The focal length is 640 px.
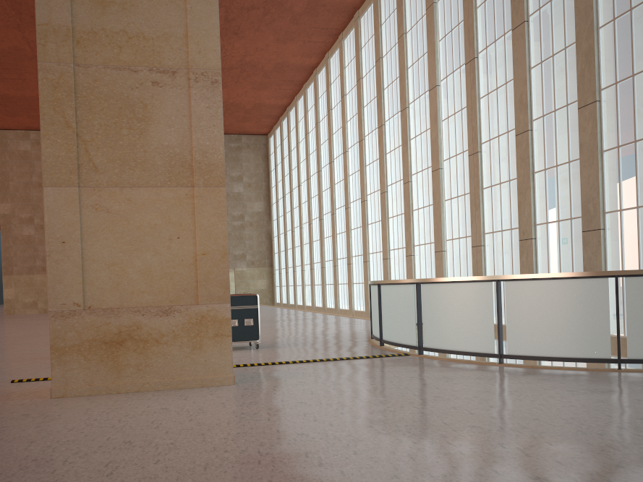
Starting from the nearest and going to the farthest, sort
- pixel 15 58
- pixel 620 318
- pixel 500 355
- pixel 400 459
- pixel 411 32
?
pixel 400 459 < pixel 500 355 < pixel 620 318 < pixel 411 32 < pixel 15 58

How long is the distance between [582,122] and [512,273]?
19.2ft

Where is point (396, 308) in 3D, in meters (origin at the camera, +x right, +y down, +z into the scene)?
(1.85, 1.67, 15.64)

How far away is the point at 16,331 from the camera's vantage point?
31.1 meters

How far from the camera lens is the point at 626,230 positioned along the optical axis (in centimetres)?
1688

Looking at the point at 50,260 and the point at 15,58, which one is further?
the point at 15,58

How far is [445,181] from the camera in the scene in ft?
89.3

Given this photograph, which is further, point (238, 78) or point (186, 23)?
point (238, 78)

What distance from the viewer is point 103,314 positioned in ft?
35.3

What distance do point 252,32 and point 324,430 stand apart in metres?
36.4

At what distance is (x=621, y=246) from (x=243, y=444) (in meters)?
13.6

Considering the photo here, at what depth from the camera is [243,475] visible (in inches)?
225

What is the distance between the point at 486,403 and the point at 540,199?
13.3 metres

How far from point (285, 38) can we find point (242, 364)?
31.7 metres

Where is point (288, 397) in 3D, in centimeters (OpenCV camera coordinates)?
(-50, 242, 975)

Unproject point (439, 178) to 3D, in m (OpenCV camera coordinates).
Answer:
(5.00, -2.62, 27.49)

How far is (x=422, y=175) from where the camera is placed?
29.6 meters

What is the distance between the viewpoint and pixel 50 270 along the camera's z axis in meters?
10.6

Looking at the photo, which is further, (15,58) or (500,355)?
(15,58)

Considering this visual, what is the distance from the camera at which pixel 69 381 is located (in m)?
10.5

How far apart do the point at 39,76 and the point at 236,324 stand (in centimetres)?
869

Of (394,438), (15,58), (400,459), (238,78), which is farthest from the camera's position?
(238,78)

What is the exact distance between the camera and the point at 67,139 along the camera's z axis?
35.6ft
